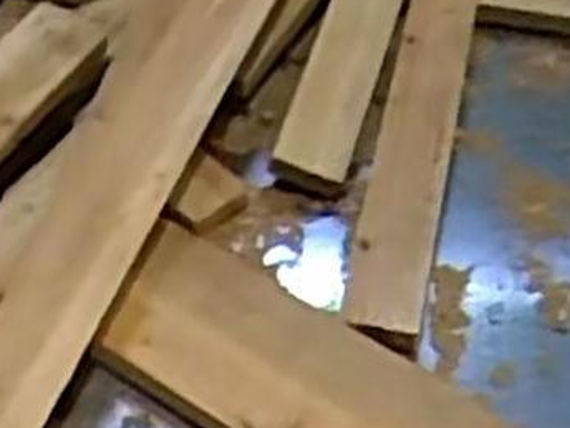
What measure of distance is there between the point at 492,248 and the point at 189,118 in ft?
0.72

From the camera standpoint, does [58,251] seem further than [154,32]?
No

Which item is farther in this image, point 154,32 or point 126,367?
point 154,32

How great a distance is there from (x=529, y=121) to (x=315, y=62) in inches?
6.66

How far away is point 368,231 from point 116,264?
0.561 feet

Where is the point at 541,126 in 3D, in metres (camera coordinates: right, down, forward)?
(0.194, -0.066, 0.960)

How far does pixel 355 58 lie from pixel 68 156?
0.849ft

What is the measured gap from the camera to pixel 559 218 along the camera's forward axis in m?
0.88

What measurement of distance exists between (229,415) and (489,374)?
0.16 meters

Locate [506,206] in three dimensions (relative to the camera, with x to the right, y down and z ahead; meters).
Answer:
(0.155, -0.005, 0.886)

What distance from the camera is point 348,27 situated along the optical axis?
999 mm

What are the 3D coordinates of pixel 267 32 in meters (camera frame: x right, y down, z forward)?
(-0.013, -0.136, 0.967)

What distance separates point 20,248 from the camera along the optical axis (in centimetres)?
76.2

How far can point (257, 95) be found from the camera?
0.96 metres

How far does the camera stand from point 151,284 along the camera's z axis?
767 millimetres

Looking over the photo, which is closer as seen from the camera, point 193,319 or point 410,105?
point 193,319

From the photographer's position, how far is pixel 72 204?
2.583 ft

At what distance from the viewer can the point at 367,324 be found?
781mm

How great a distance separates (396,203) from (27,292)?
26.0cm

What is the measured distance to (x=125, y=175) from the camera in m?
0.81

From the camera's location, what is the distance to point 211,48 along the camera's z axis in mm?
913

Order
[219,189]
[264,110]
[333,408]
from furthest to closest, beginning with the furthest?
[264,110], [219,189], [333,408]

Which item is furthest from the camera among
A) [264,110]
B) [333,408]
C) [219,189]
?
[264,110]
